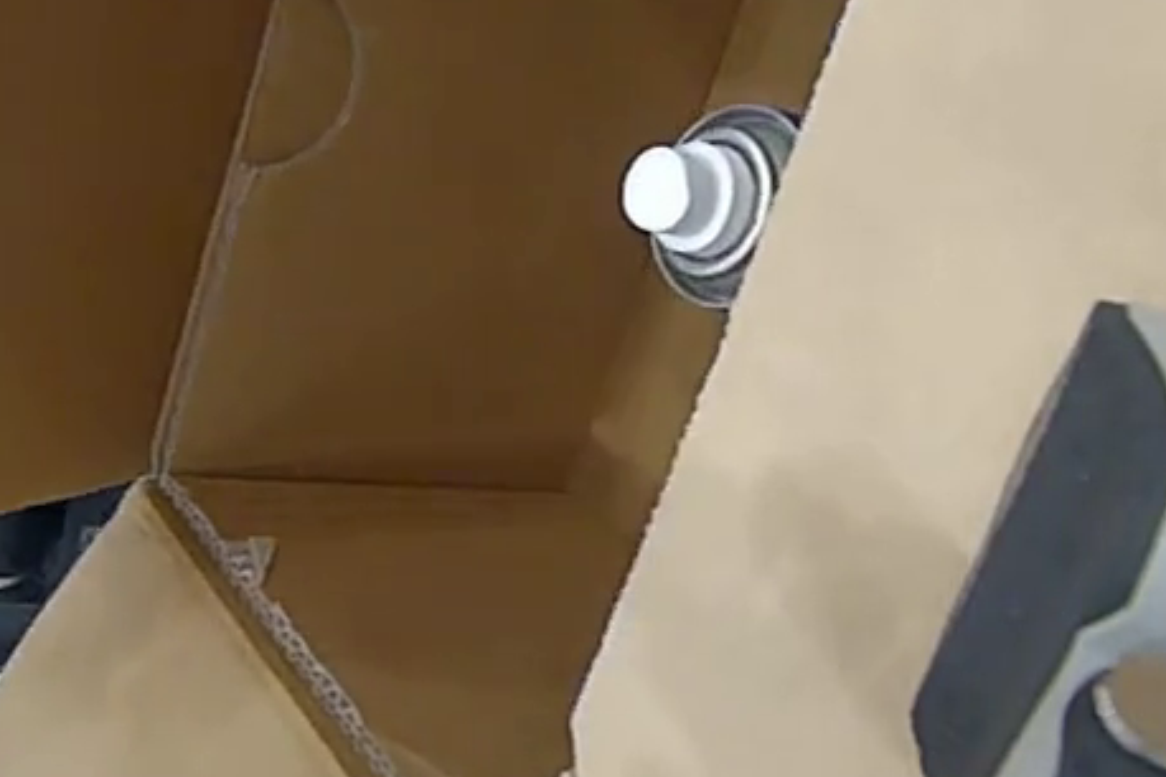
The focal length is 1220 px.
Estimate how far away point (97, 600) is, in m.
0.315
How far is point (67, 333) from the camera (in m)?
0.308
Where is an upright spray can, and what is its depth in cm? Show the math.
Position in the image: (682, 191)
Edge pixels: (665, 279), (727, 109)
Size in pixels = sqrt((727 - 665)^2 + (279 - 109)^2) = 181 px
Physical size: about 3.6 cm
Distance from the camera = focal length * physical size / size in pixels = 1220 * 3.6 / 181 = 24.3 cm
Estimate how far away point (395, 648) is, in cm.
27.7
